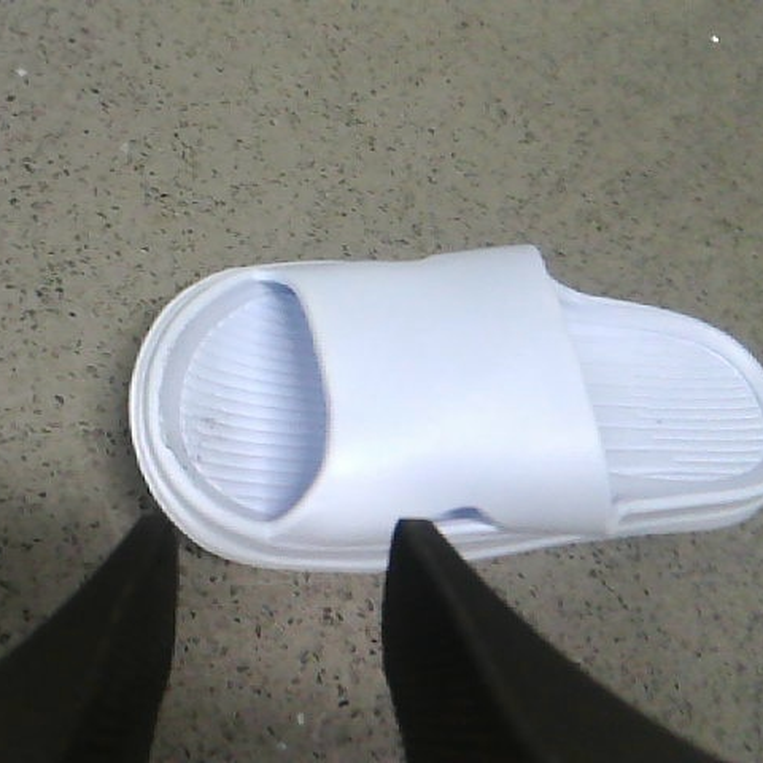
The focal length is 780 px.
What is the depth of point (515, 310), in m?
0.226
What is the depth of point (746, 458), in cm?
27.2
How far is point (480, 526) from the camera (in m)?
0.224
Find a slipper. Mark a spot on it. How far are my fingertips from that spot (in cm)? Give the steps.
Where the fingertips would meet: at (286, 572), depth ≈ 11.6 cm
Slipper: at (317, 404), depth ≈ 21.9 cm
Forward = object depth - fingertip depth = 21.9 - 11.6 = 10.3 cm
Right of the fingertips ≈ 0.8 cm
Down from the fingertips ≈ -1.8 cm
Straight-line distance = √(forward² + right² + down²) = √(10.3² + 0.8² + (-1.8)²) = 10.5 cm
